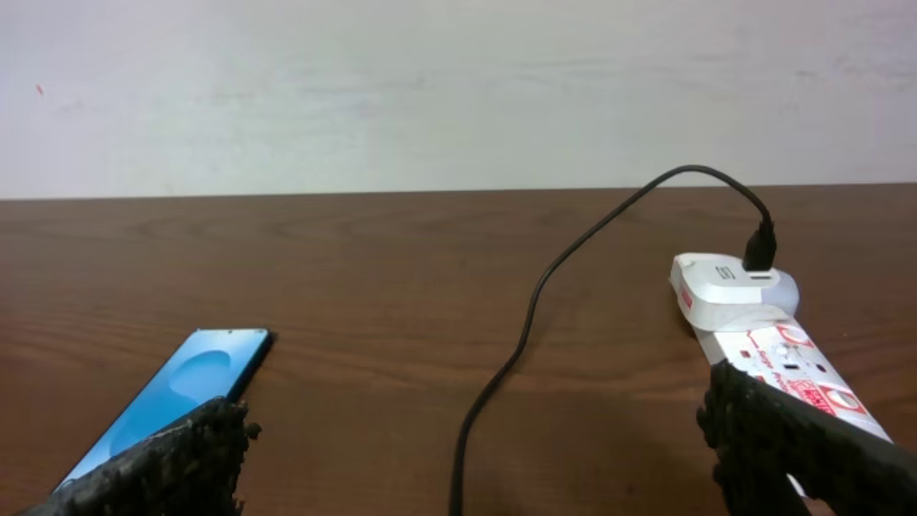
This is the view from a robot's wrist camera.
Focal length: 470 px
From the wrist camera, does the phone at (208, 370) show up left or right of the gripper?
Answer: I'd say left.
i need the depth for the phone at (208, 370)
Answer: Around 34.5cm.
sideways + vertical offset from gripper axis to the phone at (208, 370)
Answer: Move the gripper 18.5cm left and 15.0cm down.
